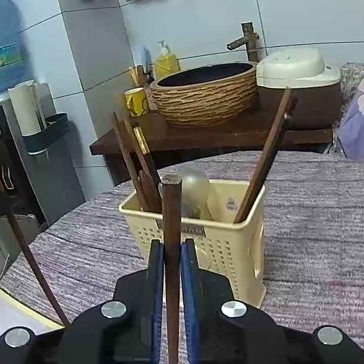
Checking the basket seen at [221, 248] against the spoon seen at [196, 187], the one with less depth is the basket.
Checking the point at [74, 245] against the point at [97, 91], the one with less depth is the point at [74, 245].
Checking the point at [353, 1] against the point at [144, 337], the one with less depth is the point at [144, 337].
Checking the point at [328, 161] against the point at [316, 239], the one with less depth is the point at [316, 239].
